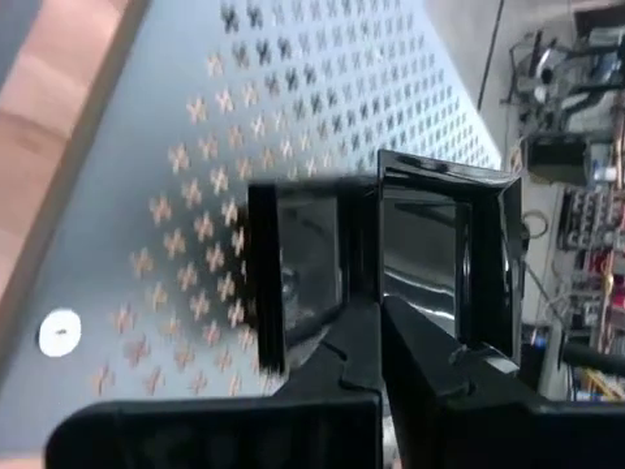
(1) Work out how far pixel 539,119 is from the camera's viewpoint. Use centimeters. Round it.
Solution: 347 cm
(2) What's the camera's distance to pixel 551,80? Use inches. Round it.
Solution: 131 in
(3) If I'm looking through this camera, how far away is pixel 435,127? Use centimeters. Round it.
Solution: 26 cm
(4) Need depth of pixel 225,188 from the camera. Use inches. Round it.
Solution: 5 in
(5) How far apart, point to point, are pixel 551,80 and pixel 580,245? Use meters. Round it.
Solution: 2.30 m
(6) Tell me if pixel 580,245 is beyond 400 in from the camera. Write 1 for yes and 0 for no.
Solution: 0
